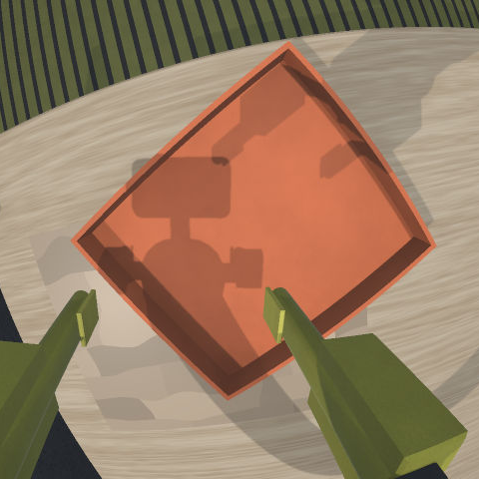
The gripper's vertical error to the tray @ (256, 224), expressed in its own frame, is 0.012 meters up.
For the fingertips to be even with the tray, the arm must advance 0.120 meters.
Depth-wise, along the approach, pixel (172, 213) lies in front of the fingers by 0.132 meters.
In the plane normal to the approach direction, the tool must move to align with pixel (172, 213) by 0.006 meters left and 0.020 meters up.
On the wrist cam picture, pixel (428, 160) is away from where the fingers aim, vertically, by 0.075 meters up.
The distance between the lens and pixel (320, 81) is 0.203 meters.
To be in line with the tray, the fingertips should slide 0.062 meters right.
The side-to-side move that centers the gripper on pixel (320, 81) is 0.099 meters right.
